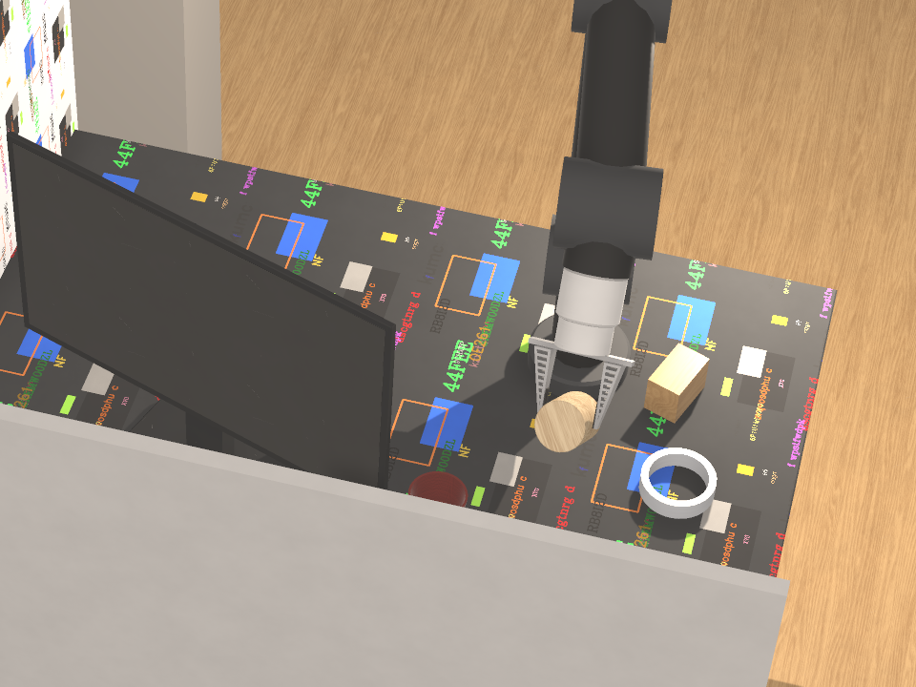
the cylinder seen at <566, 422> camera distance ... 303 centimetres
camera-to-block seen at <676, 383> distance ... 352 centimetres
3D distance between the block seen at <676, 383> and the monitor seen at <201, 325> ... 65 centimetres
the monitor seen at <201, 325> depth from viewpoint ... 324 centimetres
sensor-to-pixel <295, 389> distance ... 322 centimetres
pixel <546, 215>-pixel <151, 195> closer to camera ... Pixel <151, 195>
